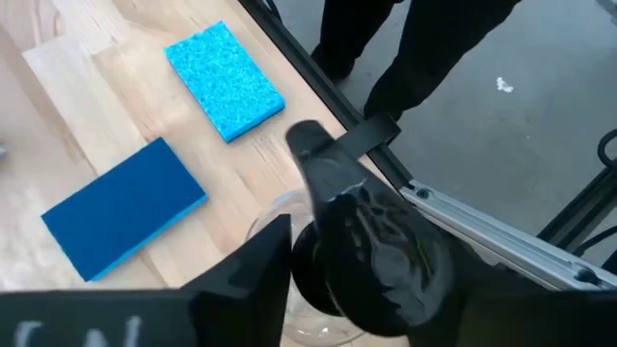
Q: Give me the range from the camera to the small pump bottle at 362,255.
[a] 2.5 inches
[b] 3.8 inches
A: a
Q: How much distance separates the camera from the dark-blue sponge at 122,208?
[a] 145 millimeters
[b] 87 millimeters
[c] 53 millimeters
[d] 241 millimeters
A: d
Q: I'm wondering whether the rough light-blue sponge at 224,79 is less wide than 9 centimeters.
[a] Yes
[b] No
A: a
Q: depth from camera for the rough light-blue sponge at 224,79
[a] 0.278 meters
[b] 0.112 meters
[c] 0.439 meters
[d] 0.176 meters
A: a
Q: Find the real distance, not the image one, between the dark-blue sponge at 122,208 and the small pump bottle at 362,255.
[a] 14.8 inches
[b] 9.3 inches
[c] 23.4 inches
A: b
